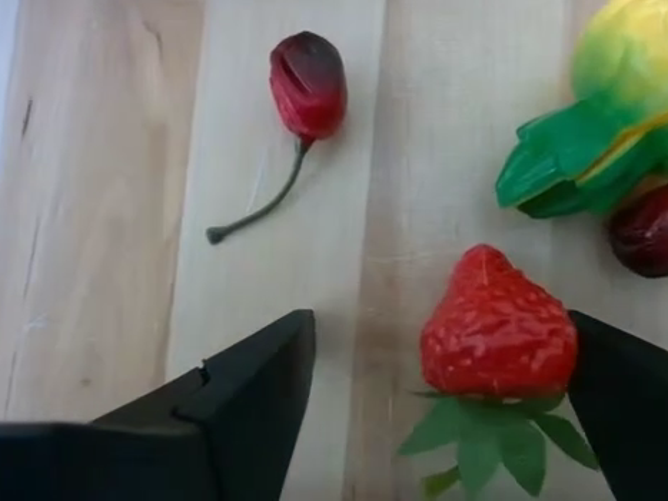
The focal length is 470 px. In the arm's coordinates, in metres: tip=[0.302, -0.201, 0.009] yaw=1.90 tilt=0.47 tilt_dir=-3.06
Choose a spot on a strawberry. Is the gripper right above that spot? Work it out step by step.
Strawberry: at (497, 329)
Going straight down, the gripper lands at: (437, 329)
Error right in the picture ~ 0.007 m
Error up in the picture ~ 0.002 m
Picture right, in the arm's axes = (cos(yaw), sin(yaw)) = (cos(1.90), sin(1.90)) = (-0.323, 0.946)
Picture up, in the arm's axes = (-sin(yaw), cos(yaw)) = (-0.946, -0.323)
Move = error right * picture right + error up * picture up = 0.007 * (-0.323, 0.946) + 0.002 * (-0.946, -0.323) = (-0.004, 0.006) m
Goal = tip + move = (0.302, -0.201) + (-0.004, 0.006) = (0.298, -0.195) m
Distance to move = sqrt((-0.004)**2 + 0.006**2) = 0.007 m
Lined up (within 0.02 m)? 0.007 < 0.02, so yes
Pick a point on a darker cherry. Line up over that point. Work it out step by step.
Darker cherry: at (667, 225)
Going straight down, the gripper lands at: (437, 329)
Error right in the picture ~ 0.048 m
Error up in the picture ~ 0.023 m
Picture right, in the arm's axes = (cos(yaw), sin(yaw)) = (cos(1.90), sin(1.90)) = (-0.323, 0.946)
Picture up, in the arm's axes = (-sin(yaw), cos(yaw)) = (-0.946, -0.323)
Move = error right * picture right + error up * picture up = 0.048 * (-0.323, 0.946) + 0.023 * (-0.946, -0.323) = (-0.037, 0.038) m
Goal = tip + move = (0.302, -0.201) + (-0.037, 0.038) = (0.265, -0.163) m
Distance to move = sqrt((-0.037)**2 + 0.038**2) = 0.053 m
Lined up before the move (within 0.02 m)? 0.053 >= 0.02, so no
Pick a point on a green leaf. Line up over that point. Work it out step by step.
Green leaf: at (577, 146)
Going straight down, the gripper lands at: (437, 329)
Error right in the picture ~ 0.023 m
Error up in the picture ~ 0.037 m
Picture right, in the arm's axes = (cos(yaw), sin(yaw)) = (cos(1.90), sin(1.90)) = (-0.323, 0.946)
Picture up, in the arm's axes = (-sin(yaw), cos(yaw)) = (-0.946, -0.323)
Move = error right * picture right + error up * picture up = 0.023 * (-0.323, 0.946) + 0.037 * (-0.946, -0.323) = (-0.042, 0.010) m
Goal = tip + move = (0.302, -0.201) + (-0.042, 0.010) = (0.260, -0.191) m
Distance to move = sqrt((-0.042)**2 + 0.010**2) = 0.043 m
Lined up before the move (within 0.02 m)? 0.043 >= 0.02, so no
